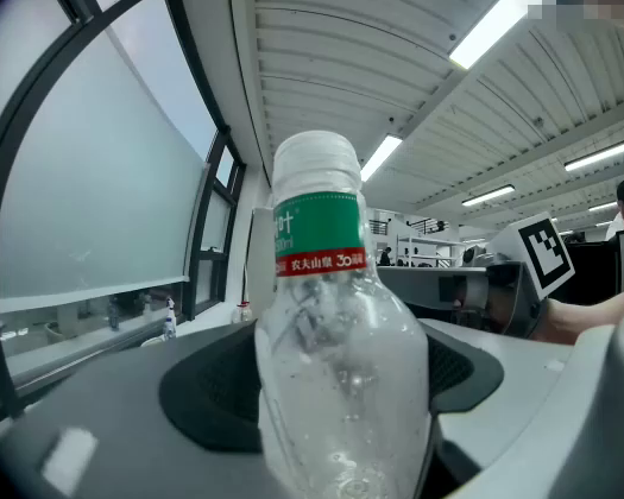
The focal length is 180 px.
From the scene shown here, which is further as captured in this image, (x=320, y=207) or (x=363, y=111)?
(x=363, y=111)

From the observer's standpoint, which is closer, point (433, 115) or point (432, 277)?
point (432, 277)

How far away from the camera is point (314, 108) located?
181.6 cm

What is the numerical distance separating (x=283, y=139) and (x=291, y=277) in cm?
302.9

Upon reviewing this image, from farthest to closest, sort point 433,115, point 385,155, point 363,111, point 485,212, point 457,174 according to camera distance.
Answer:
point 485,212 > point 457,174 > point 385,155 > point 363,111 > point 433,115

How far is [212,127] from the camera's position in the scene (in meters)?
1.70

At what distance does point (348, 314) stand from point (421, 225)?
6571 millimetres

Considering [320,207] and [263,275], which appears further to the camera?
[263,275]

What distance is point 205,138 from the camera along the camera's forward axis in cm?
162.8

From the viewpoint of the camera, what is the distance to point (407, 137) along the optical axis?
1.81 metres

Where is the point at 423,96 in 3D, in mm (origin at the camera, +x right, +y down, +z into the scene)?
(1153, -1641, 1297)

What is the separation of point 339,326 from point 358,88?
2.24m

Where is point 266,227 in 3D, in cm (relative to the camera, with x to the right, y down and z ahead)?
(-70.1, -33.5, 275.0)

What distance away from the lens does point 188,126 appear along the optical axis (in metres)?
1.28

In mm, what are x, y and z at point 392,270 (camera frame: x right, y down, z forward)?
(66, 18, 137)

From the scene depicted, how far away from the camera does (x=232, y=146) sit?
2269mm

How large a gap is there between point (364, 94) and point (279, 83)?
928 millimetres

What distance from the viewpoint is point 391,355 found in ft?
0.17

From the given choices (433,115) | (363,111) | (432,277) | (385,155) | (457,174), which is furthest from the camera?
(457,174)

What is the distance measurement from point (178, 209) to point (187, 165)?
0.41 m

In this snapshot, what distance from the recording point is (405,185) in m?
3.45

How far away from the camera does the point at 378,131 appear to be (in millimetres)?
2024

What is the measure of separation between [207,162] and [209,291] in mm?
1753
